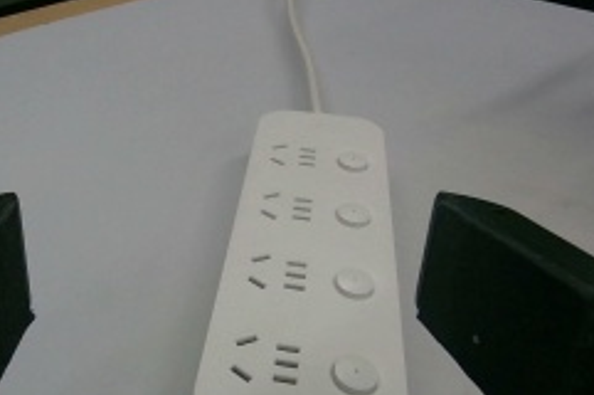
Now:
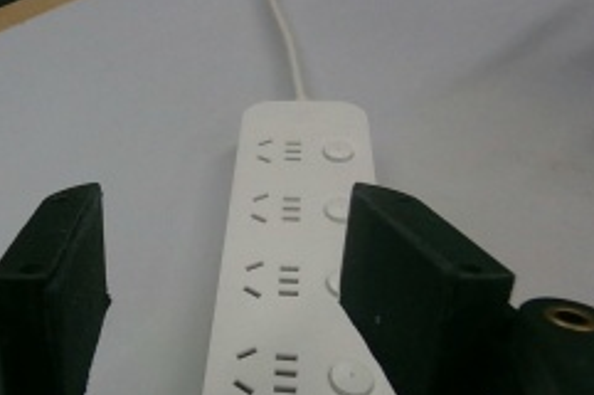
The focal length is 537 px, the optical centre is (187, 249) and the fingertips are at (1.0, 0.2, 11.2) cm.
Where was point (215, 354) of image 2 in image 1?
[214, 338]
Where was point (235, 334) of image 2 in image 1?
[236, 321]
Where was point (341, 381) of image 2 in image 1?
[344, 376]
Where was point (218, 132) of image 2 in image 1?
[231, 139]
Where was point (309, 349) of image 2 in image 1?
[312, 342]
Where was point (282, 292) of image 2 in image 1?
[287, 285]
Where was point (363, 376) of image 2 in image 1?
[368, 373]
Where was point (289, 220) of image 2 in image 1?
[299, 219]
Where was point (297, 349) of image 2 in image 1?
[299, 341]
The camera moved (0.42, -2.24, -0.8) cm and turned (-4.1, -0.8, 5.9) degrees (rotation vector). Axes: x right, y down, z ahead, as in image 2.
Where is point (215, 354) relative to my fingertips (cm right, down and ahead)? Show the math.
In image 1: (214, 338)
Lens distortion: small
Corrected for the turn = (214, 338) rotated by (4.1, 0.8, -5.9) degrees = (228, 295)
Disparity in y = 295 - 354 = -59 px
Pixels from centre = 295 - 249 = 46 px
Depth = (focal length * move down - pixels from centre * move ahead) / disparity = (537 * (-2.24) - 46 * (-0.8)) / (-59) = (-1202.88 - (-36.8)) / (-59) = -1166.08 / (-59) = 19.8 cm
Right of the camera = (x - centre x) * depth / focal length = (215 - 187) * 19.8 / 537 = 1.0 cm
Down from the camera = (y - centre y) * depth / focal length = (354 - 249) * 19.8 / 537 = 3.9 cm
From the fingertips = (right, down, depth) - fingertips = (1.0, 3.9, 19.8) - (1.0, 0.2, 11.2) = (0.0, 3.7, 8.6) cm
Is that point where the fingertips would close? no
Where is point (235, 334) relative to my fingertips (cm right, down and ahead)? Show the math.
In image 1: (236, 321)
Lens distortion: small
Corrected for the turn = (236, 321) rotated by (4.1, 0.8, -5.9) degrees = (248, 277)
Disparity in y = 277 - 334 = -57 px
Pixels from centre = 277 - 249 = 28 px
Depth = (focal length * move down - pixels from centre * move ahead) / disparity = (537 * (-2.24) - 28 * (-0.8)) / (-57) = (-1202.88 - (-22.4)) / (-57) = -1180.48 / (-57) = 20.7 cm
Right of the camera = (x - centre x) * depth / focal length = (235 - 187) * 20.7 / 537 = 1.9 cm
Down from the camera = (y - centre y) * depth / focal length = (334 - 249) * 20.7 / 537 = 3.3 cm
From the fingertips = (right, down, depth) - fingertips = (1.9, 3.3, 20.7) - (1.0, 0.2, 11.2) = (0.9, 3.1, 9.5) cm
Is that point where the fingertips would close? no
